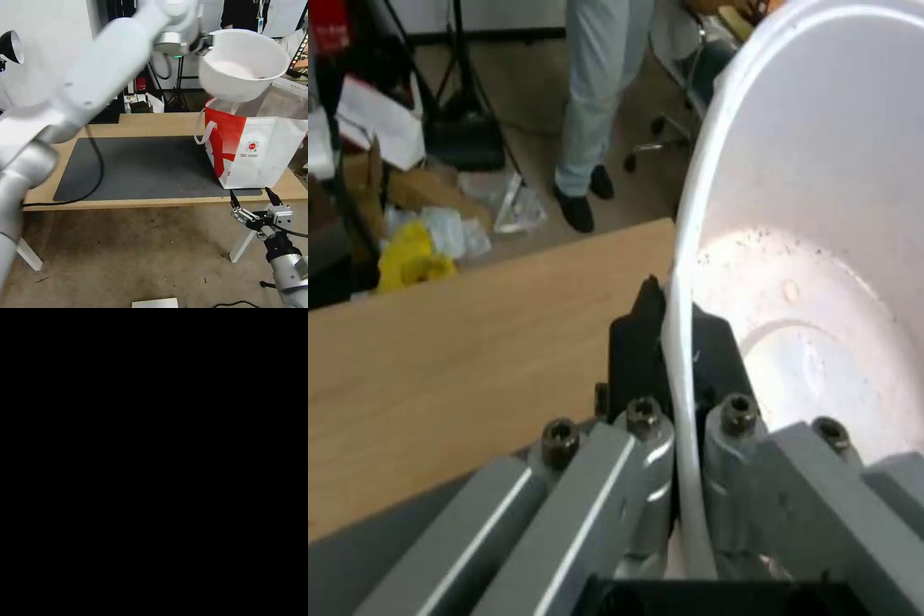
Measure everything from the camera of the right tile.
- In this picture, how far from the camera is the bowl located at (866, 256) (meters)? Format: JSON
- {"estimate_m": 0.221}
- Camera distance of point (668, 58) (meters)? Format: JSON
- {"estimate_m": 1.886}
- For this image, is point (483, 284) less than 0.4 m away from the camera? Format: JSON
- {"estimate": false}
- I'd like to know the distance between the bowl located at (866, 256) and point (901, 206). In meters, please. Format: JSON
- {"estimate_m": 0.025}
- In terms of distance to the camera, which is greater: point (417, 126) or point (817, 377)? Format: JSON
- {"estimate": "point (417, 126)"}
